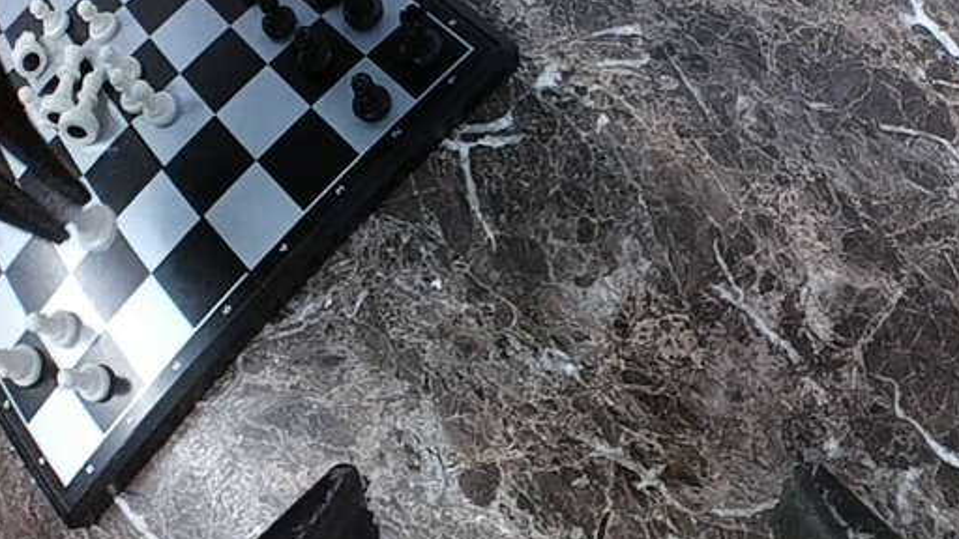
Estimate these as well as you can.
Query: The white pawn at [57, 326] - right of the hand or not? (Y/N)
Result: N
Query: sideways offset the board at [231, 199] vs gripper
Give it in centimetres.
Result: 13.8 centimeters to the left
Query: How far ahead along the tool axis is the white pawn at [57, 326] from the TCP (centimetres)?
Result: 9.1 centimeters
Query: How much farther forward along the approach axis is the white chessman at [90, 380] than the fingertips (centimetres)?
Result: 7.8 centimeters
Query: What's the approach distance from the fingertips to the board at [231, 199] (centimetres)?
Result: 14.3 centimeters
